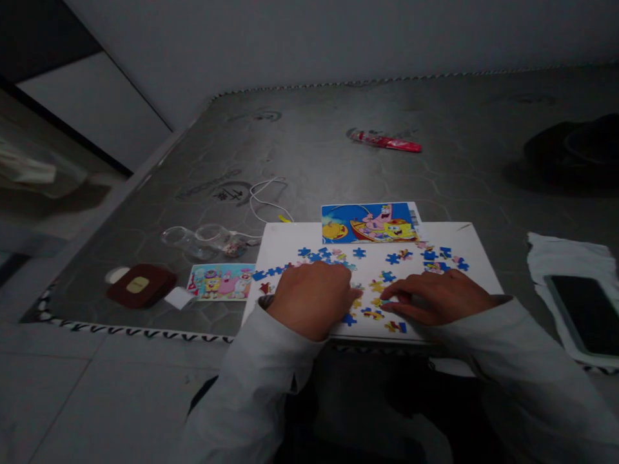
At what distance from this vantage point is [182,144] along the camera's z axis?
0.804 metres

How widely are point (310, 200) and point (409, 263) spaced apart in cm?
34.8

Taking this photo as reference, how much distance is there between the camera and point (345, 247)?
318mm

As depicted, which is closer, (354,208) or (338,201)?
(354,208)

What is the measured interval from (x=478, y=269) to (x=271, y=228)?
0.321 meters

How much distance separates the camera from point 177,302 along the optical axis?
0.395 meters

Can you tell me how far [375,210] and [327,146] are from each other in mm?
506

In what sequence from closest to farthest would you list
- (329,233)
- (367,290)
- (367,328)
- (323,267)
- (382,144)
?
(323,267)
(367,328)
(367,290)
(329,233)
(382,144)

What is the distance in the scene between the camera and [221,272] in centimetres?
43.1

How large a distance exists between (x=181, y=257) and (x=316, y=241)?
1.190 feet

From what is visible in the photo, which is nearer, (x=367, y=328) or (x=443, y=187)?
(x=367, y=328)

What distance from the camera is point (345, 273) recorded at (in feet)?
0.737

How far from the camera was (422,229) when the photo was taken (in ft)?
1.062

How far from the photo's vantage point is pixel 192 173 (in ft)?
2.238

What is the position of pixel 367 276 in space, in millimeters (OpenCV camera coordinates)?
(84, 85, 290)

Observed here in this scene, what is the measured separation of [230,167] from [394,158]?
543 millimetres

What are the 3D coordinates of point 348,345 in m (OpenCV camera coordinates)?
(0.069, 0.265, 0.346)

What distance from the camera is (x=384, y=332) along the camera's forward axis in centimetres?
24.7

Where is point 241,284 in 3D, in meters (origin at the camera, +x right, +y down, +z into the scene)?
(-0.141, 0.144, 0.410)

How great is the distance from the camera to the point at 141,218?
23.07 inches

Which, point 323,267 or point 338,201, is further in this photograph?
point 338,201

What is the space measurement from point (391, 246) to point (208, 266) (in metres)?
0.387

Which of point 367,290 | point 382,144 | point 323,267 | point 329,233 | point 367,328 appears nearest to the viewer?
point 323,267
